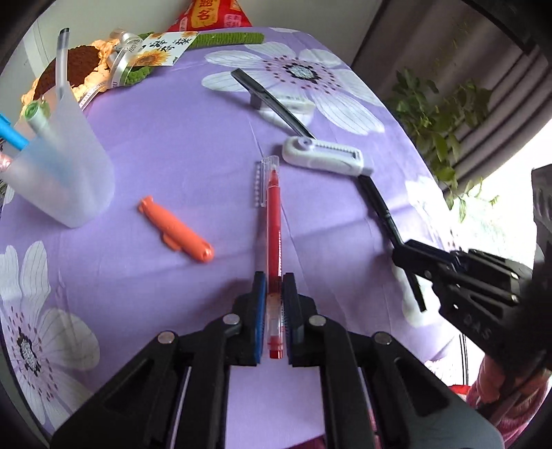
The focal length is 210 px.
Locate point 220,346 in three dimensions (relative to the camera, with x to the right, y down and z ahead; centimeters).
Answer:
(-2.0, 4.2, 6.3)

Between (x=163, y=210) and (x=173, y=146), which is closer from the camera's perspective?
(x=163, y=210)

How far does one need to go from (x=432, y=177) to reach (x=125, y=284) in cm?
33.5

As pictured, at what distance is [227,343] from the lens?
0.231 feet

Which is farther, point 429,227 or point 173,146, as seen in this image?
point 429,227

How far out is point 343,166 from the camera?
0.166m

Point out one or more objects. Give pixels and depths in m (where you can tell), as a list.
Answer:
- white correction tape [324, 157]: 0.163 m
- black ruler [269, 100]: 0.175 m
- red pen [274, 221]: 0.142 m
- frosted cup [65, 172]

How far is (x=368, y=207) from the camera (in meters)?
0.172

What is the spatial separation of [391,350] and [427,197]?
204 millimetres

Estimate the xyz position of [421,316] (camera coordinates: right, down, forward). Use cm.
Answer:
(13.0, 8.1, 14.6)

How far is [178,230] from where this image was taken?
127 millimetres

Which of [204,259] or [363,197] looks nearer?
[204,259]

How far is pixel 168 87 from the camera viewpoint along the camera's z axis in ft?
0.609

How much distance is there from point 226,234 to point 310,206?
6.6 cm

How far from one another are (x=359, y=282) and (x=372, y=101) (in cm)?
25.3

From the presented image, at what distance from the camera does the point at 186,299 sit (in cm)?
12.2

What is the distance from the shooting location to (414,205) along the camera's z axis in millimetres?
186

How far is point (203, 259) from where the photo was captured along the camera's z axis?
126mm
